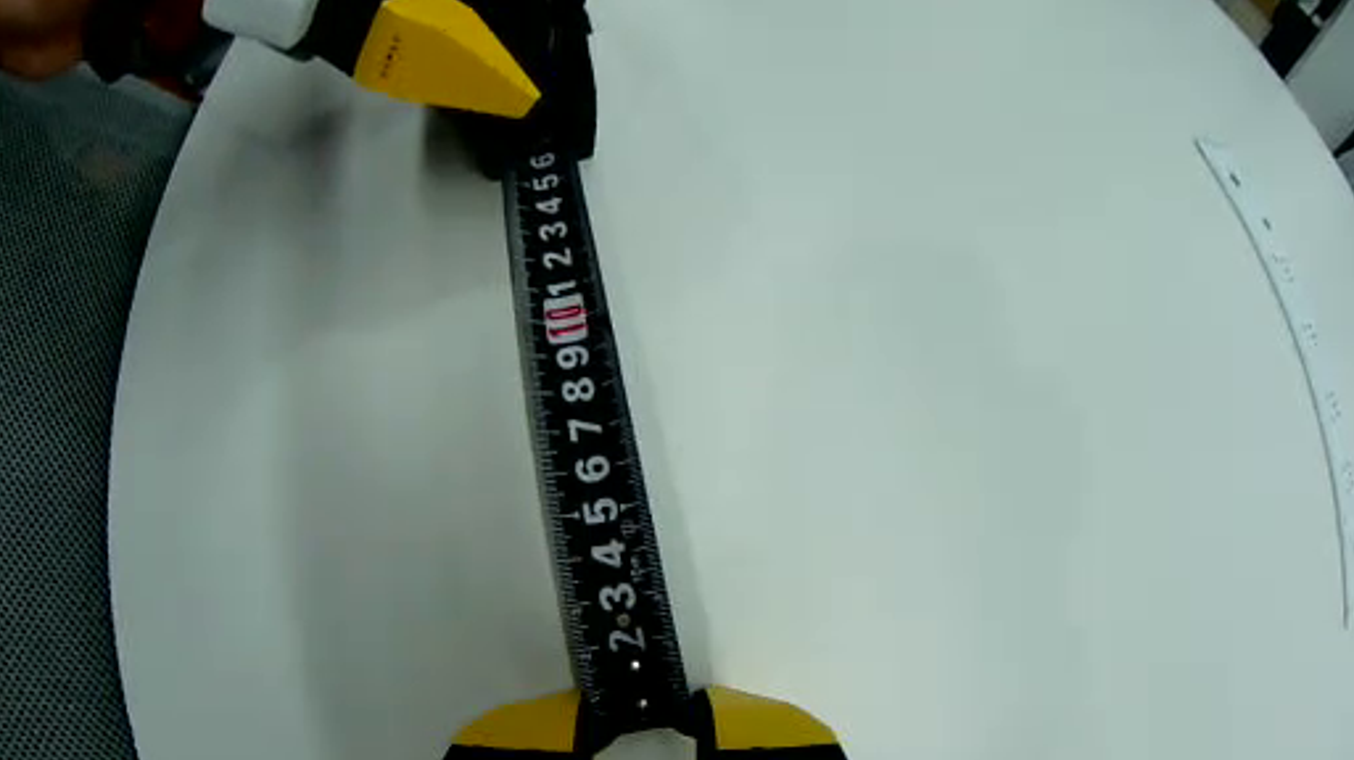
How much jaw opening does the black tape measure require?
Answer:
~2.1 centimeters.
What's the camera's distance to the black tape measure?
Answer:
~11.2 centimeters.
